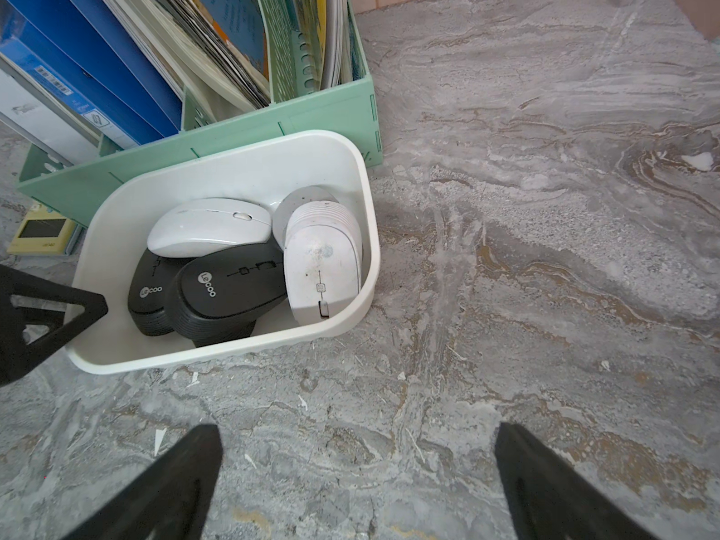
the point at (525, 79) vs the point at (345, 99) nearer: The point at (345, 99)
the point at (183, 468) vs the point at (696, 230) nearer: The point at (183, 468)
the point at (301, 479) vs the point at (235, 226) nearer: The point at (301, 479)
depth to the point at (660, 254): 23.9 cm
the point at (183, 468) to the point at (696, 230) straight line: 35.9 cm
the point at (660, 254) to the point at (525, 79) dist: 21.2 cm
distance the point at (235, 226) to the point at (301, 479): 20.0 cm
